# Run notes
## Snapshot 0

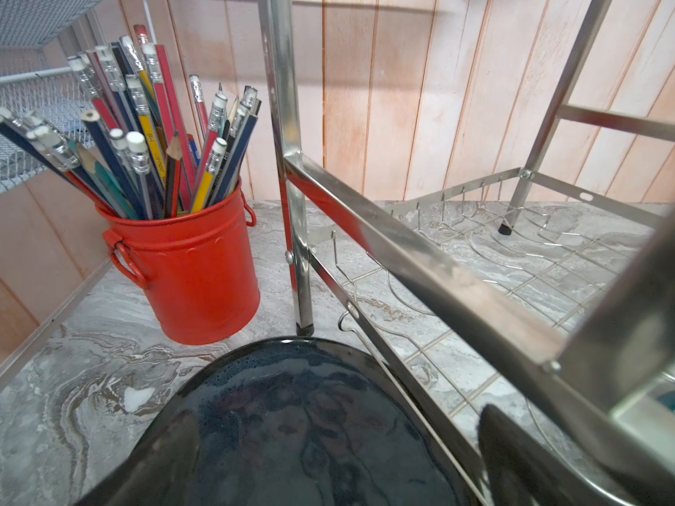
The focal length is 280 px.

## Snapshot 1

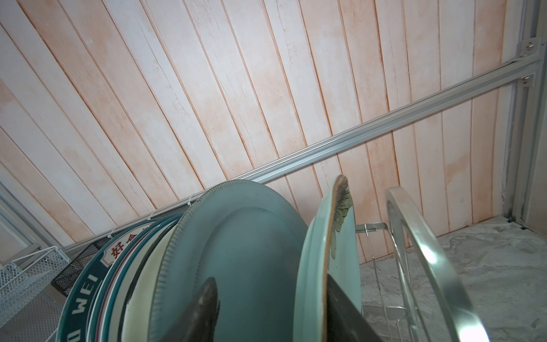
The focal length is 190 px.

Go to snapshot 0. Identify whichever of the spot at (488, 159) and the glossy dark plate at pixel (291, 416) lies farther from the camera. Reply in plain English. Seen from the camera, of the spot at (488, 159) and the glossy dark plate at pixel (291, 416) the further one is the spot at (488, 159).
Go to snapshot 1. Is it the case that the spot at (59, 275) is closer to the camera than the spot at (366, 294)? Yes.
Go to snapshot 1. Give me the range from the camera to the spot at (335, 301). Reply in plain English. From where the picture was taken, the spot at (335, 301) is about 7.4 cm away.
